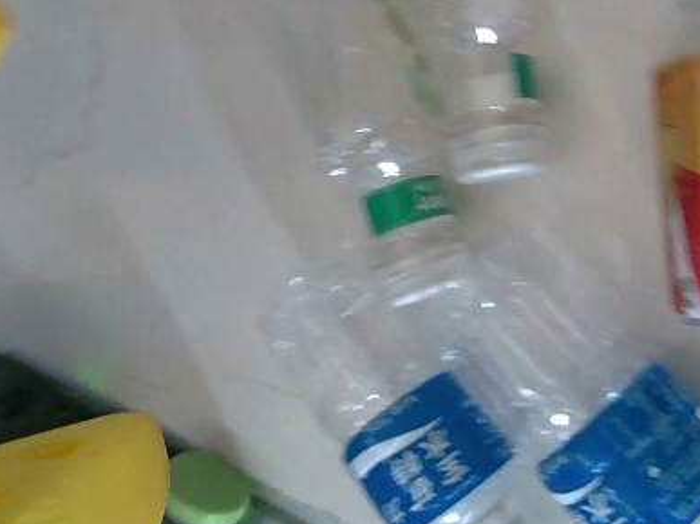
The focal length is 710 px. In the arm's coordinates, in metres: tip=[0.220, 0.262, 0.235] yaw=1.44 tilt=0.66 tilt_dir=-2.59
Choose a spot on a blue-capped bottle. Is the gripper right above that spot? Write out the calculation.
Blue-capped bottle: pixel (632, 456)
Where the gripper would land: (673, 312)
Error right in the image ~ -0.013 m
Error up in the image ~ -0.049 m
Image right, in the arm's axes = (cos(yaw), sin(yaw)) = (cos(1.44), sin(1.44)) = (0.130, 0.991)
Image up, in the arm's axes = (-sin(yaw), cos(yaw)) = (-0.991, 0.130)
Move = error right * image right + error up * image up = -0.013 * (0.130, 0.991) + (-0.049) * (-0.991, 0.130) = (0.047, -0.019) m
New position = tip + move = (0.220, 0.262) + (0.047, -0.019) = (0.267, 0.243) m
Length of the move = sqrt(0.047**2 + (-0.019)**2) = 0.051 m
Lined up (within 0.02 m)? 0.051 >= 0.02, so no
